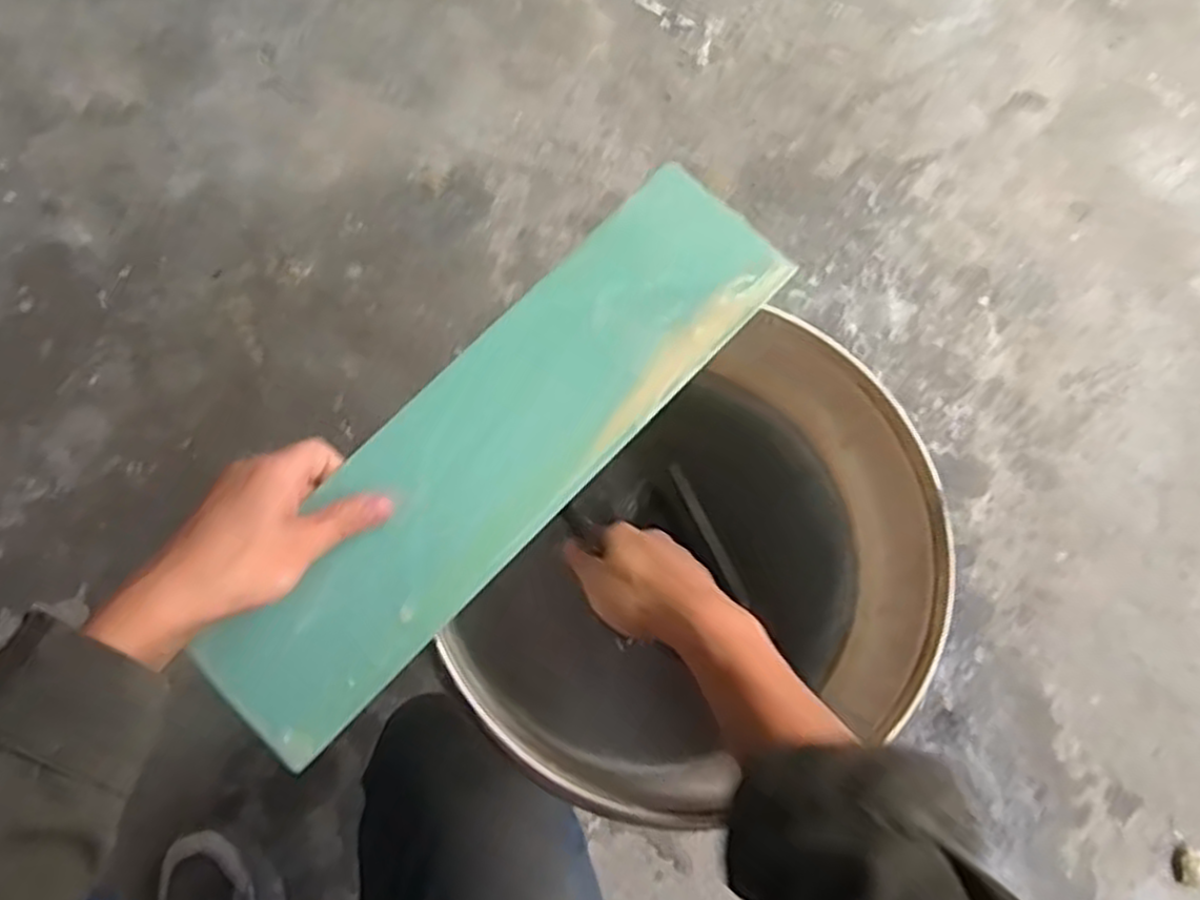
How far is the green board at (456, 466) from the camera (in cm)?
44.9
